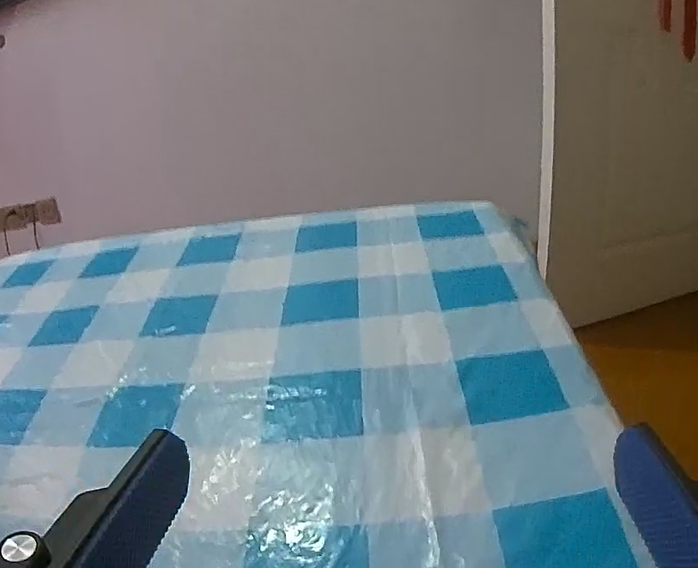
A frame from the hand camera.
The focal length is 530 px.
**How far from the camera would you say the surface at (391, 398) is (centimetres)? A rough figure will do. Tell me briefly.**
Depth: 29 centimetres.

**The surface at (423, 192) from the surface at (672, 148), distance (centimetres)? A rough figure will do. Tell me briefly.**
Around 72 centimetres.

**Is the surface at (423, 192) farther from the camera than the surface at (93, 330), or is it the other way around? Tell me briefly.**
Farther: the surface at (423, 192)

